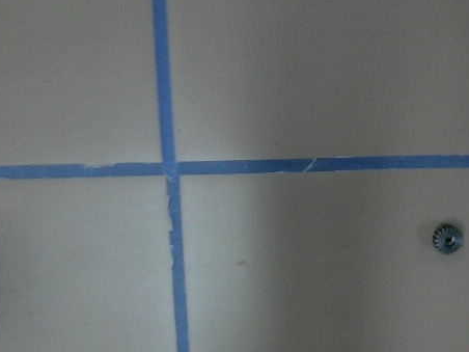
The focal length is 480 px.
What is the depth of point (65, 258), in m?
0.372
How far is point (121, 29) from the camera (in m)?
0.336
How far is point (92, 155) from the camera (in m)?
0.355
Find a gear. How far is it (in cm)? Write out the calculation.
Pixel: (448, 238)
Opposite edges: (437, 228), (458, 249)
Size in the image = √((458 − 437)² + (249 − 228)²) = 30 px
Real size ≈ 2.3 cm
Distance from the camera = focal length × real size ÷ size in the image = 480 × 2.3 ÷ 30 = 36.8 cm
